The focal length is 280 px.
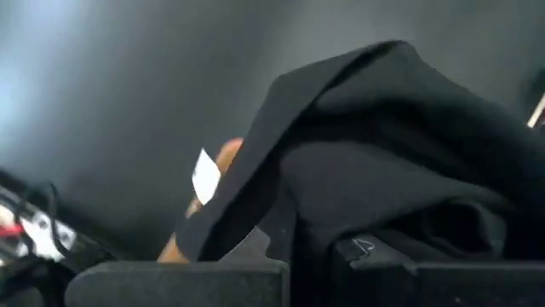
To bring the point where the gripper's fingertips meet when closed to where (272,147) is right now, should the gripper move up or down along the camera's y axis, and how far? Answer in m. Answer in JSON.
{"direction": "up", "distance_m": 0.022}

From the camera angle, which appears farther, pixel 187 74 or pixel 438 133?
pixel 187 74

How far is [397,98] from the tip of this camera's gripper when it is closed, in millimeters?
58

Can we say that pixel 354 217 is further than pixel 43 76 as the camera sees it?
No

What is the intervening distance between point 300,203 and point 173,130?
0.925ft

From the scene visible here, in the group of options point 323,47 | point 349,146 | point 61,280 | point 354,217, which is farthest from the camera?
point 323,47

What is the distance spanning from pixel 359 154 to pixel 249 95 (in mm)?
248

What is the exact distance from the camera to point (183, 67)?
0.338m

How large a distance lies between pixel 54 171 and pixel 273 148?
360 millimetres

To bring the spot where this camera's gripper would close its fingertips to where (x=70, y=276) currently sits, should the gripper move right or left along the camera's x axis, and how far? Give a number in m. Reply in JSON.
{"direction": "left", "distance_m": 0.209}

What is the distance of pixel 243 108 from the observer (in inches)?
13.18

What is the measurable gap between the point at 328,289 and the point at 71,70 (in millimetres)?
408

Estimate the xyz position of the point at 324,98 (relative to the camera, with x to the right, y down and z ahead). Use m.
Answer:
(0.020, -0.023, 0.111)

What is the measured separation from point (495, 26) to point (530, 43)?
0.045 m

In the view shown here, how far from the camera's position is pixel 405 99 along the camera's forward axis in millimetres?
110

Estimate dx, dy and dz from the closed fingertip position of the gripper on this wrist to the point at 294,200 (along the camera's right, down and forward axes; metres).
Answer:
(-0.003, -0.004, -0.014)

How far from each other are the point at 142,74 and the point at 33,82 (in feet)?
0.464

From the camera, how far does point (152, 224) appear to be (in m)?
0.338

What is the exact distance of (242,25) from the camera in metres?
0.335

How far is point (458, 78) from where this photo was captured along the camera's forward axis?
32.4cm

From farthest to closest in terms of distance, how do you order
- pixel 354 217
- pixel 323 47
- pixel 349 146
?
1. pixel 323 47
2. pixel 349 146
3. pixel 354 217

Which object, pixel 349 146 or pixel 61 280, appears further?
pixel 61 280

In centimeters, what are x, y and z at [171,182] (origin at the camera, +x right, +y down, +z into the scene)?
(-12.7, 3.2, 33.7)

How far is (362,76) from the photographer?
0.114 m

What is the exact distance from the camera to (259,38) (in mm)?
334

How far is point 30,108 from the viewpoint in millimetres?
345

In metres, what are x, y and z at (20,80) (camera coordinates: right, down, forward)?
(-0.323, -0.095, 0.346)
